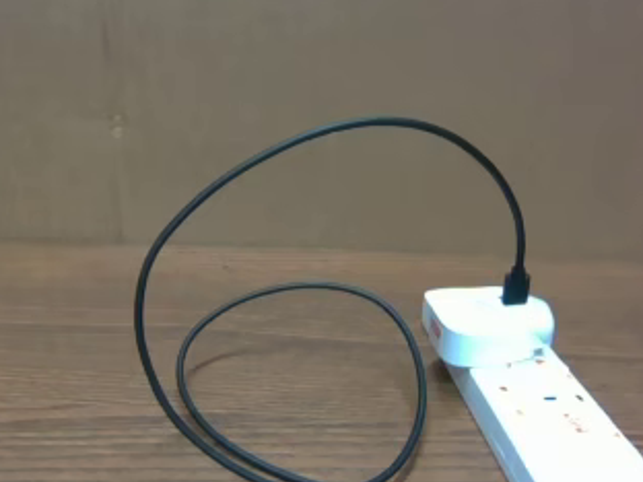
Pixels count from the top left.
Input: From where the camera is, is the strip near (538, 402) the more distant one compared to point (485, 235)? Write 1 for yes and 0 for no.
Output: 0
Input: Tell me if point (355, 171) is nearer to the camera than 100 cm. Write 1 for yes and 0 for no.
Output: 1
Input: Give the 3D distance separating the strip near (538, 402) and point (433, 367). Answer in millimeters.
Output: Roughly 87 mm in a straight line.
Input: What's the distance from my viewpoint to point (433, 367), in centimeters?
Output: Around 46.0 cm.
